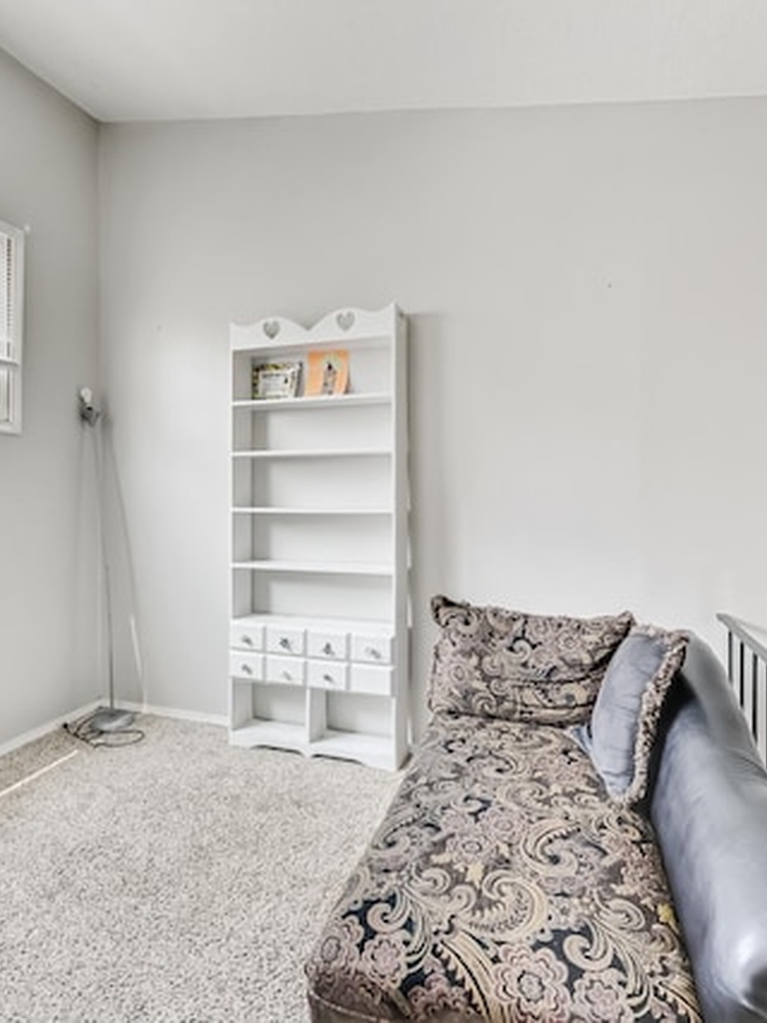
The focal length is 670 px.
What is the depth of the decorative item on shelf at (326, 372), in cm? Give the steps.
Edge pixels: (326, 349), (326, 396)
Physical size ≈ 20.8 cm
Size in the image = 396 - 349 = 47 px
Distance from the camera = focal length * physical size / size in the image = 670 * 20.8 / 47 = 296.5 cm
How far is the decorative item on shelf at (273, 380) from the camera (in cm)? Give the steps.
Edge pixels: (251, 380), (301, 380)
Physical size ≈ 22.7 cm
Size in the image = 301 - 251 = 50 px
Distance from the camera = focal length * physical size / size in the image = 670 * 22.7 / 50 = 304.2 cm
